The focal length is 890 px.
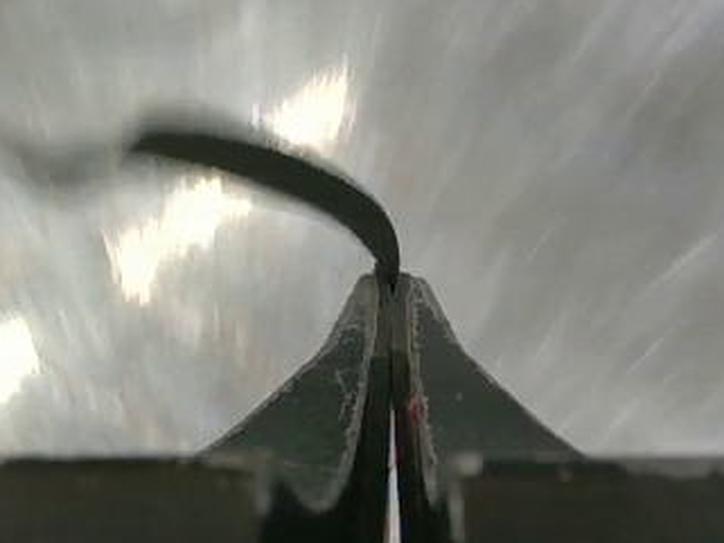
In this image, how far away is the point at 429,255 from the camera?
227mm

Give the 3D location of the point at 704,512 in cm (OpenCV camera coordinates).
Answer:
(1.3, 0.9, 3.4)

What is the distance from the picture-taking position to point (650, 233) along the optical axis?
219mm

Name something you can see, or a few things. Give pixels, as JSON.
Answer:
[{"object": "thin flat lace", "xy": [255, 154]}]

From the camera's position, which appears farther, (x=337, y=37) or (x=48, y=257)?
(x=48, y=257)

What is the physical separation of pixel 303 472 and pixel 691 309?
0.582ft

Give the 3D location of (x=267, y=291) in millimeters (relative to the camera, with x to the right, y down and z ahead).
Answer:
(-25, 5, 236)

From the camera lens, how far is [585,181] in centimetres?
21.5

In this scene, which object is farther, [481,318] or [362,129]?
[481,318]

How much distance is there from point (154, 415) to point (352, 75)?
0.114m

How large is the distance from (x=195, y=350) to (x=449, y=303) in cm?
7.1

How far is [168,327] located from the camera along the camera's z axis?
0.244 metres

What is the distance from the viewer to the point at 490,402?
3.71 inches

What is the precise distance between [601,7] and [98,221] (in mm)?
137

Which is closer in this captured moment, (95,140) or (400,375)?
(400,375)

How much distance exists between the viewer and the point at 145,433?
0.260 m

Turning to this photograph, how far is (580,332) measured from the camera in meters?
0.234

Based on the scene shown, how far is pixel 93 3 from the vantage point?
20.6 cm
